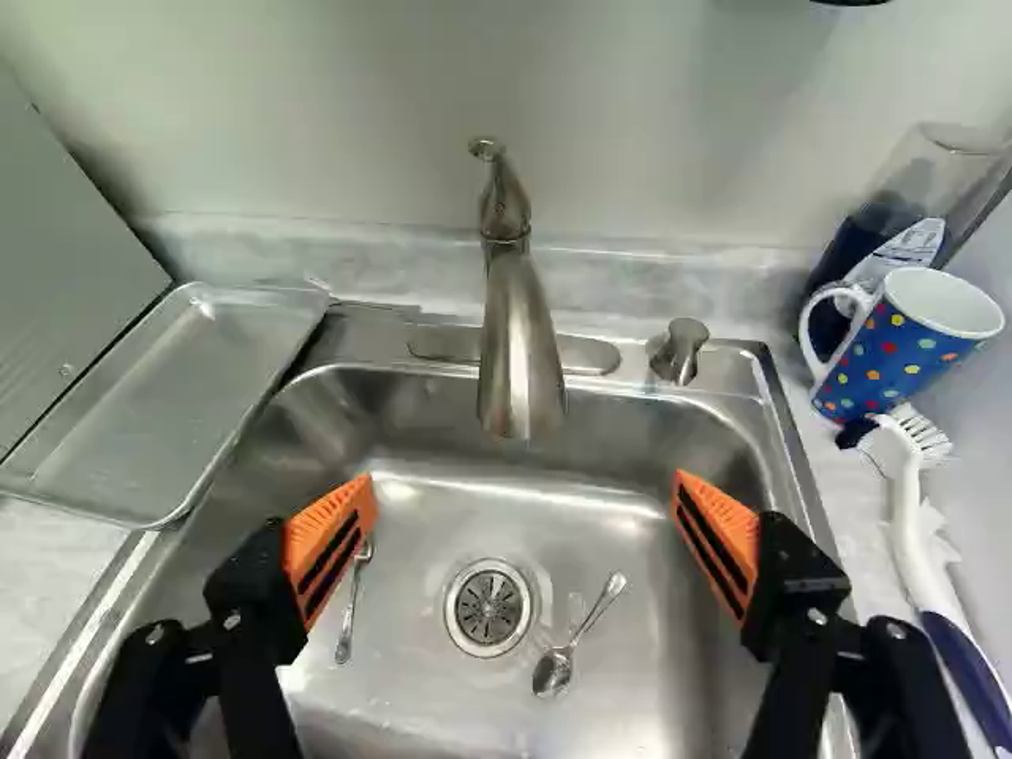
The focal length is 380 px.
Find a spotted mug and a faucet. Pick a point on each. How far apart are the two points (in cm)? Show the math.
Spotted mug: at (925, 317), depth ≈ 29.6 cm
Faucet: at (522, 391), depth ≈ 19.8 cm
Offset across the image ≈ 33.2 cm
Depth offset = 29.6 - 19.8 = 9.8 cm
Distance = sqrt(offset across the image^2 + depth offset^2) = sqrt(33.2^2 + 9.8^2) = 34.6 cm
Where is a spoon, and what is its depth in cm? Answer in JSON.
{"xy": [554, 672], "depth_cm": 44.9}
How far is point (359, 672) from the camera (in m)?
0.455
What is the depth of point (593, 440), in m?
0.488
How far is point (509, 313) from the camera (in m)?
0.210
